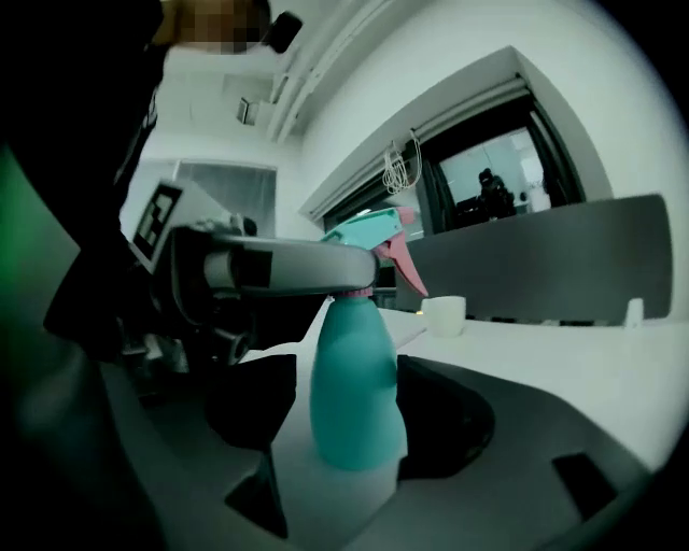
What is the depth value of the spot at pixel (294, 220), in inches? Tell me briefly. It's roughly 71.9 in from the lens.
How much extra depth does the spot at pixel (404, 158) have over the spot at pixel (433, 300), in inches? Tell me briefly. Depth difference is 20.9 in.
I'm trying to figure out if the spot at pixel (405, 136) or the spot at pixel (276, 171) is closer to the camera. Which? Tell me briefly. The spot at pixel (405, 136) is closer to the camera.
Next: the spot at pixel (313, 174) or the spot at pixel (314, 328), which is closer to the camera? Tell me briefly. The spot at pixel (314, 328), I think.
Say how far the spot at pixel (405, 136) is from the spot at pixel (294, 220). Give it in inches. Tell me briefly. Looks like 56.5 in.
